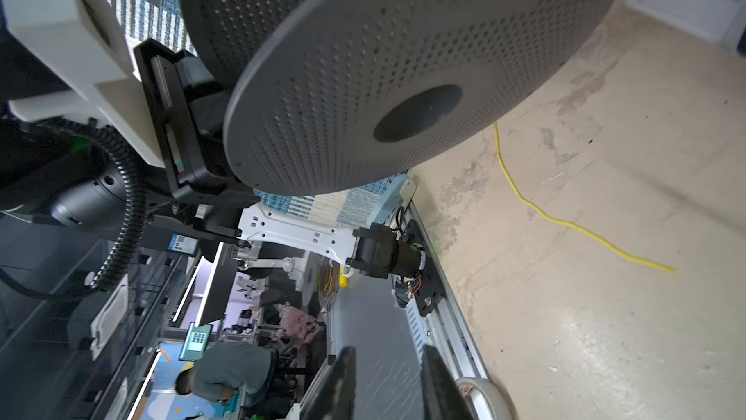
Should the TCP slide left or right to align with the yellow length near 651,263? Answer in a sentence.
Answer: To bring the tool in line with the yellow length near 651,263, nudge it right.
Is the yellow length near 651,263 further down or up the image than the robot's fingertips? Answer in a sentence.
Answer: The yellow length near 651,263 is further up in the image.
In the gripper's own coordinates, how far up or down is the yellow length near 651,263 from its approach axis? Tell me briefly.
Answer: Move the gripper 6.0 cm down.
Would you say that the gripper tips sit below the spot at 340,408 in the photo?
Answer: No.
